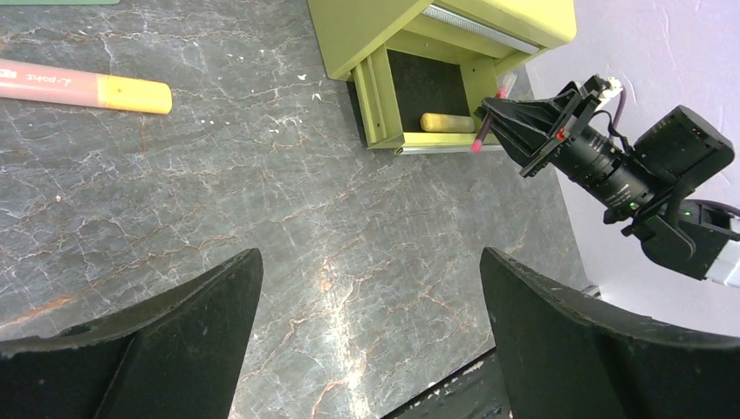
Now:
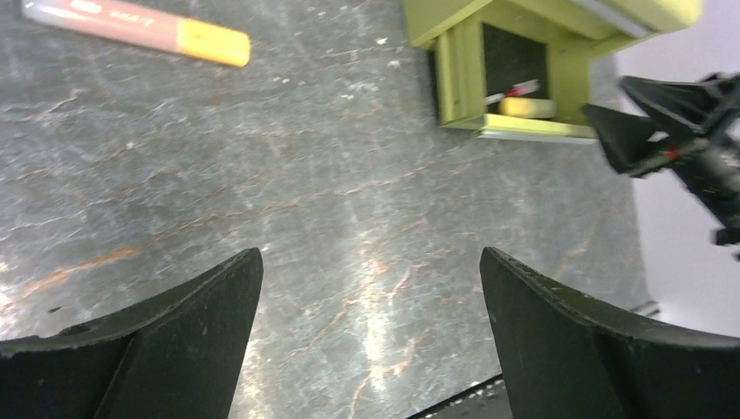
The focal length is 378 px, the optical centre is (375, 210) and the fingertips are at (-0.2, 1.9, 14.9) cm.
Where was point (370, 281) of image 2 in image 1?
[315, 299]
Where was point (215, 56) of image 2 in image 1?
[139, 106]
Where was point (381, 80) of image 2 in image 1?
[306, 113]
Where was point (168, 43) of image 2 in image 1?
[90, 99]
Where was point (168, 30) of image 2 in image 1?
[89, 88]
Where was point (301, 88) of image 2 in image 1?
[228, 127]
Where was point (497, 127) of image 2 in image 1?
[416, 144]
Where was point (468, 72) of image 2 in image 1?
[383, 97]
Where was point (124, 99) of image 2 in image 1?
[48, 156]
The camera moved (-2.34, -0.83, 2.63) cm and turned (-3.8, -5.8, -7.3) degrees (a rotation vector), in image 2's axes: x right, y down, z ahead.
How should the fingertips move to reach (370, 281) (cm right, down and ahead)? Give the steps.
In image 1: (315, 299)
Lens distortion: small
With the camera's turn undone = (315, 299) rotated by (3.8, 5.8, 7.3) degrees = (345, 266)
Shift in x = 345 - 370 = -25 px
Pixels from centre = 345 - 375 = -30 px
Depth = (focal length * move right - pixels from centre * move ahead) / shift = (378 * (-2.34) - (-30) * 2.63) / (-25) = (-884.52 - (-78.9)) / (-25) = -805.62 / (-25) = 32.2 cm
Right of the camera = (x - centre x) * depth / focal length = (370 - 375) * 32.2 / 378 = -0.4 cm
Down from the camera = (y - centre y) * depth / focal length = (281 - 210) * 32.2 / 378 = 6.0 cm
From the fingertips = (right, down, depth) - fingertips = (-0.4, 6.0, 32.2) - (-0.2, 1.9, 14.9) = (-0.2, 4.1, 17.3) cm
Would closing now pinch that exact spot? no
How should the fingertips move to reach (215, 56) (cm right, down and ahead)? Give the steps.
In image 1: (139, 106)
Lens distortion: small, but the point shifts too little to triangulate reliably
Depth by eye ≈ 25.3 cm
Right of the camera = (x - centre x) * depth / focal length = (215 - 375) * 25.3 / 378 = -10.7 cm
Down from the camera = (y - centre y) * depth / focal length = (56 - 210) * 25.3 / 378 = -10.3 cm
From the fingertips = (right, down, depth) - fingertips = (-10.7, -10.3, 25.3) - (-0.2, 1.9, 14.9) = (-10.5, -12.2, 10.4) cm
Would closing now pinch that exact spot? no
